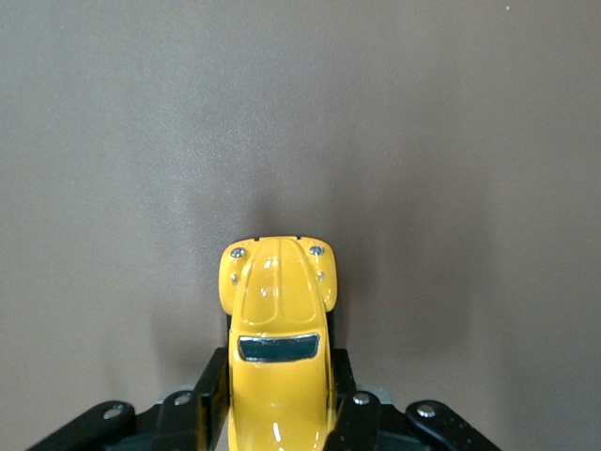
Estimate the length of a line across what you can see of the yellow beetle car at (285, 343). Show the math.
Physical span ≈ 3.6 cm
Edges: (228, 343), (329, 343)
Apparent span = 329 − 228 = 101 px
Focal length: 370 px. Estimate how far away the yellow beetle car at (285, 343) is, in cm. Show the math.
Distance = focal length × physical span ÷ apparent span = 370 × 3.6 ÷ 101 = 13.2 cm
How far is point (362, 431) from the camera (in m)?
0.093
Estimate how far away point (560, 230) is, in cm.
16.2
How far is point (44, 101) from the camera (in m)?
0.147
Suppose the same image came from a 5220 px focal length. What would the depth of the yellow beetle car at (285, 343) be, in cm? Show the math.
Distance = focal length × physical span ÷ apparent span = 5220 × 3.6 ÷ 101 = 186.1 cm
